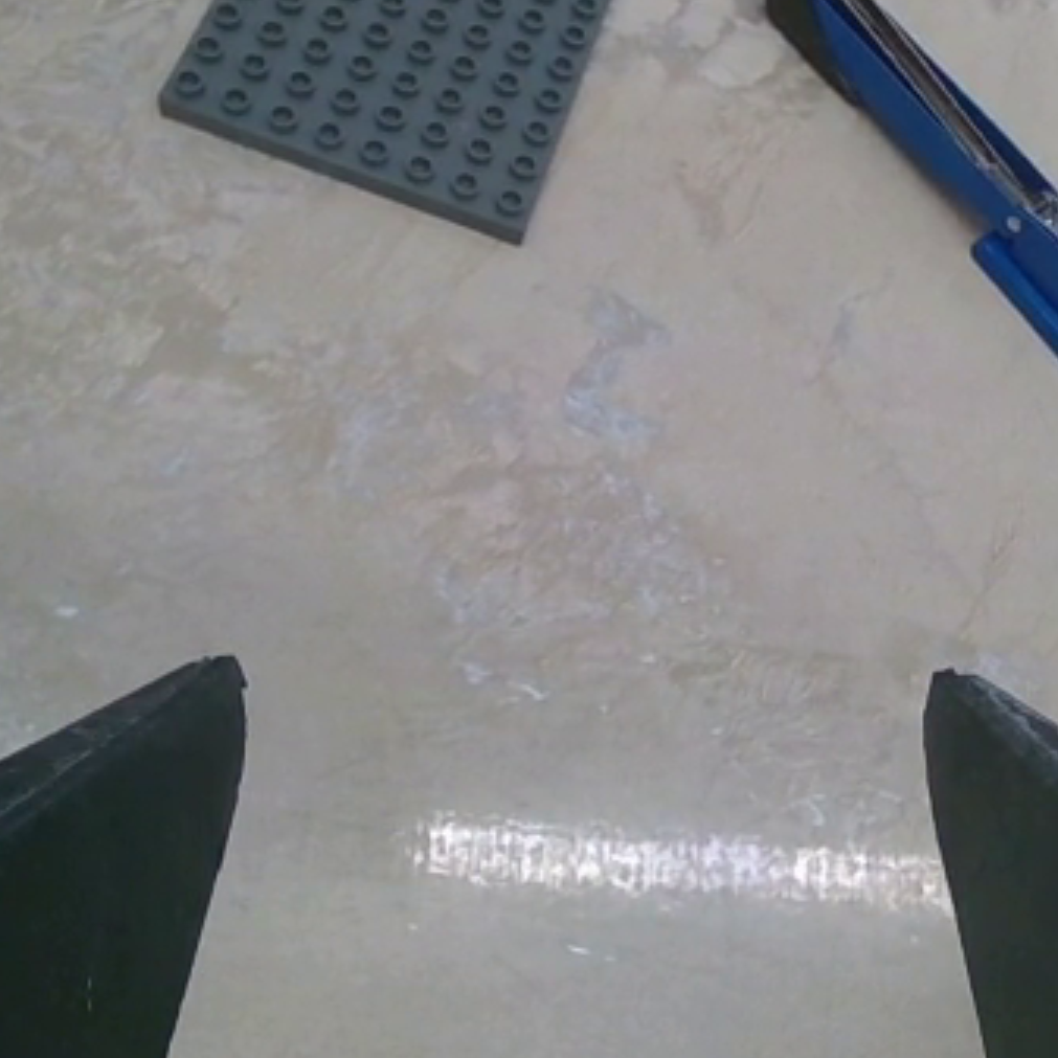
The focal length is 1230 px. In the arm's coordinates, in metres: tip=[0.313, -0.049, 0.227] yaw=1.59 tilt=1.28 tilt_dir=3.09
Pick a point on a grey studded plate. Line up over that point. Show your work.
Grey studded plate: pixel (397, 45)
Where the gripper would land: (434, 896)
Gap right in the image ≈ -0.035 m
Gap up in the image ≈ 0.285 m
Image right, in the arm's axes = (cos(yaw), sin(yaw)) = (cos(1.59), sin(1.59)) = (-0.019, 1.000)
Image up, in the arm's axes = (-sin(yaw), cos(yaw)) = (-1.000, -0.019)
Move = gap right * image right + gap up * image up = -0.035 * (-0.019, 1.000) + 0.285 * (-1.000, -0.019) = (-0.284, -0.040) m
Goal = tip + move = (0.313, -0.049) + (-0.284, -0.040) = (0.029, -0.089) m
Length of the move = sqrt((-0.284)^2 + (-0.040)^2) = 0.287 m
Already lined up (within 0.02 m)? 0.287 >= 0.02, so no
